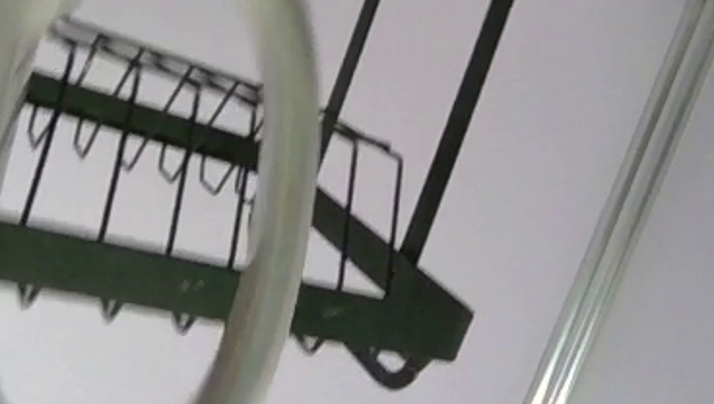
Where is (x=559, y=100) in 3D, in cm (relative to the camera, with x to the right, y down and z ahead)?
(18.6, -9.5, 77.7)

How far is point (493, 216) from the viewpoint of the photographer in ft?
2.574

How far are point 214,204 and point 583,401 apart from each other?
43.4 cm

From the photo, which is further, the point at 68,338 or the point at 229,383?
the point at 68,338

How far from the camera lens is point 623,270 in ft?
2.770

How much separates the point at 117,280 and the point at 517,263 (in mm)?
633

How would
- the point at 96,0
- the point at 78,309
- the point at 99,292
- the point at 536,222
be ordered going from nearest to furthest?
the point at 99,292 < the point at 96,0 < the point at 78,309 < the point at 536,222

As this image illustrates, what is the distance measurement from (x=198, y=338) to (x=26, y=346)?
0.134 m

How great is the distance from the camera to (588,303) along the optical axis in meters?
0.855

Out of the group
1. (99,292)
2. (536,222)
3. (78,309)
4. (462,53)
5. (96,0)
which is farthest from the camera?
(536,222)

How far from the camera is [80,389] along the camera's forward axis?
66.0 cm

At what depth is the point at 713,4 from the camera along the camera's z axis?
2.619 feet

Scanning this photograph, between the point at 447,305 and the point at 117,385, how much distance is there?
0.454 meters

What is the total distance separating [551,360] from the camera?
2.852 ft

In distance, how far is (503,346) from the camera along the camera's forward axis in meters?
0.847

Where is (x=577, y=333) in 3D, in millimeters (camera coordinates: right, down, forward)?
(217, 127, 862)

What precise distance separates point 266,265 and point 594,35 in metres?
0.716

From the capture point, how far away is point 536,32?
2.426ft

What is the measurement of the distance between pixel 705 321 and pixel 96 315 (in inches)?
20.31

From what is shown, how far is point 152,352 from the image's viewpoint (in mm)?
679

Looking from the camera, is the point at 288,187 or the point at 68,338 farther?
the point at 68,338

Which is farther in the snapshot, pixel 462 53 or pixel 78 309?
pixel 462 53

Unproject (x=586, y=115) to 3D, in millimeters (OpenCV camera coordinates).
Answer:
(216, -83, 800)
